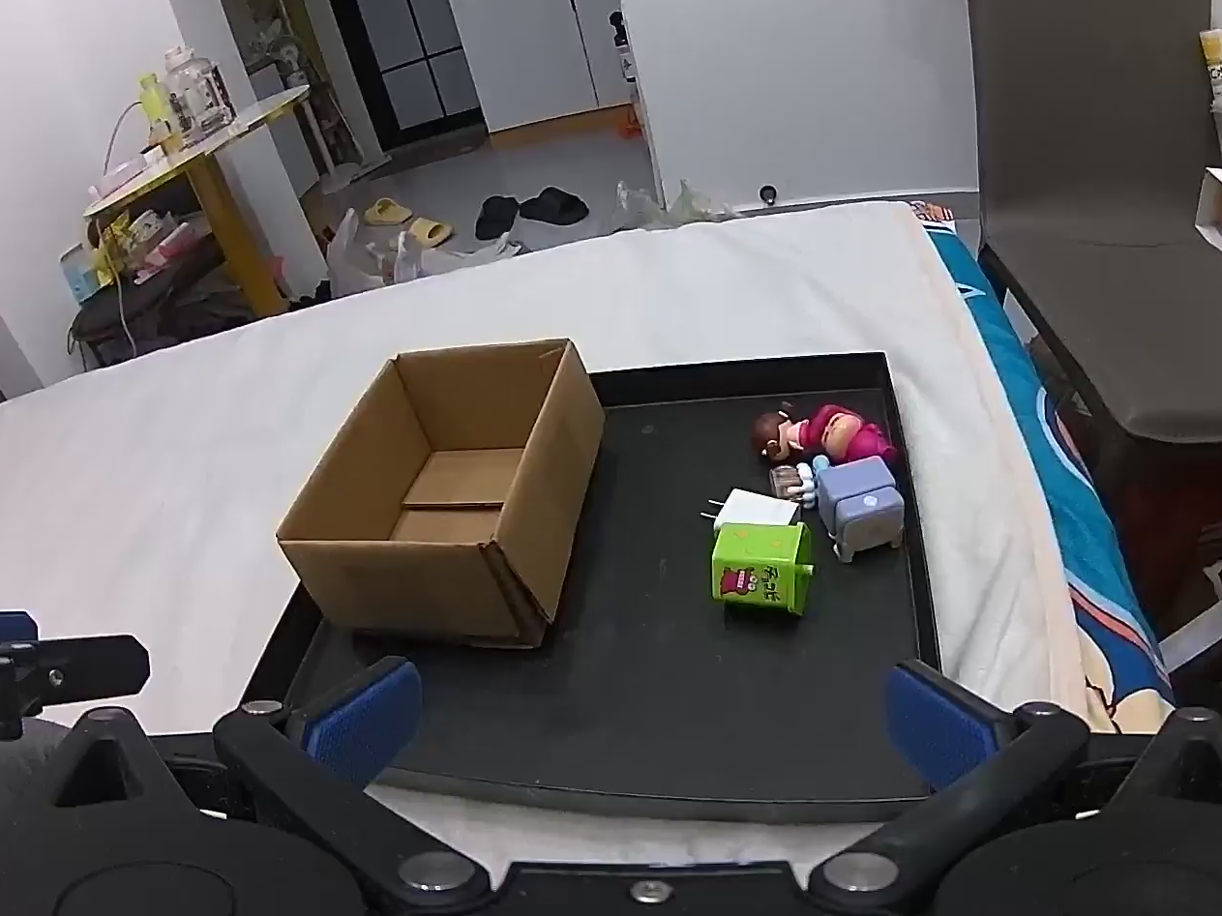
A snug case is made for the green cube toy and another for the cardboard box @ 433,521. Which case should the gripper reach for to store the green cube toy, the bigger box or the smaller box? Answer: the smaller box
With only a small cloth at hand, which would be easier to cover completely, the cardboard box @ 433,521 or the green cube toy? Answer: the green cube toy
